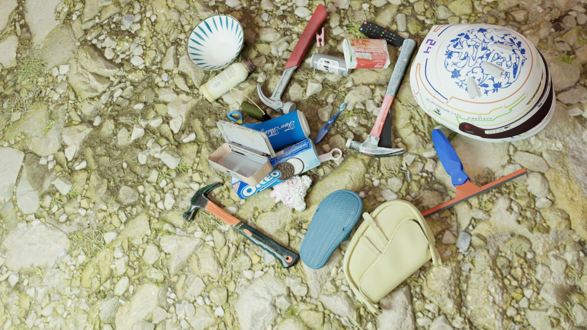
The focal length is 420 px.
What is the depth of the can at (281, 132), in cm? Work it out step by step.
Opposite edges: (248, 127), (303, 112)
Actual size ≈ 14.9 cm
Size in pixels = sqrt((303 - 248)^2 + (127 - 112)^2) = 57 px
Distance = focal length * actual size / size in pixels = 420 * 14.9 / 57 = 109.8 cm
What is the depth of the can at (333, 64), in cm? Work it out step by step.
Opposite edges: (310, 60), (351, 70)
Actual size ≈ 11.1 cm
Size in pixels = sqrt((351 - 310)^2 + (70 - 60)^2) = 42 px
Distance = focal length * actual size / size in pixels = 420 * 11.1 / 42 = 111.0 cm
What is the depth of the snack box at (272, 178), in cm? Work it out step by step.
Opposite edges: (232, 187), (316, 150)
Actual size ≈ 23.0 cm
Size in pixels = sqrt((316 - 232)^2 + (187 - 150)^2) = 92 px
Distance = focal length * actual size / size in pixels = 420 * 23.0 / 92 = 105.0 cm
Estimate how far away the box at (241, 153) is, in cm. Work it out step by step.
Opposite edges: (213, 151), (272, 169)
Actual size ≈ 15.3 cm
Size in pixels = sqrt((272 - 213)^2 + (169 - 151)^2) = 62 px
Distance = focal length * actual size / size in pixels = 420 * 15.3 / 62 = 103.6 cm
